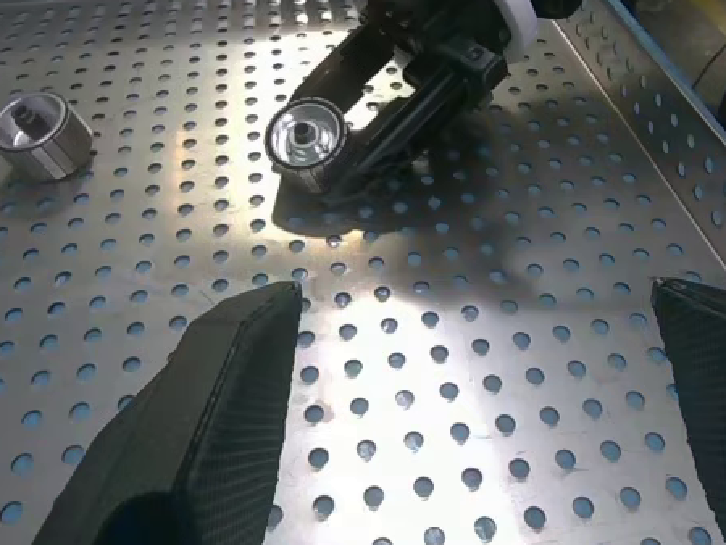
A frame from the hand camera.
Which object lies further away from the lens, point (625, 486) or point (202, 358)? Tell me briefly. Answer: Point (625, 486), by depth.
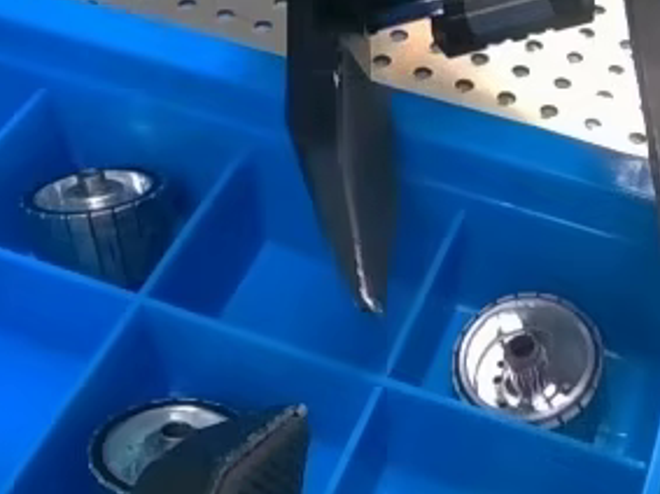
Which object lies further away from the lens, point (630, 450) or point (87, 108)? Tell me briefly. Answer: Point (87, 108), by depth.
